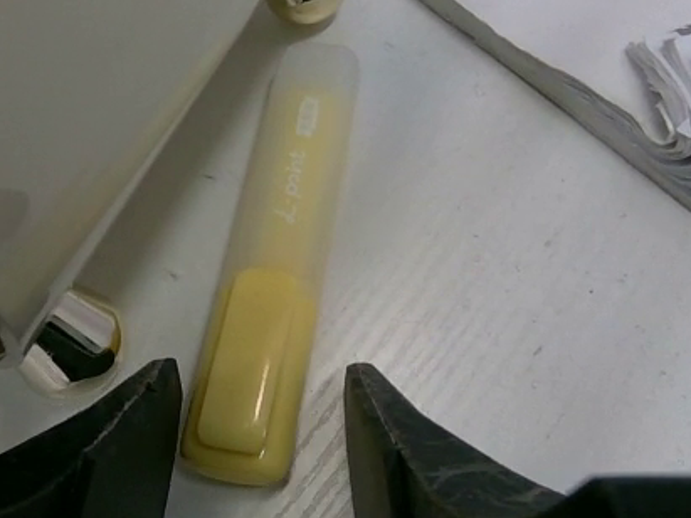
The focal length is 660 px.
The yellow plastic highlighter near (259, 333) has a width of 2.3 cm.
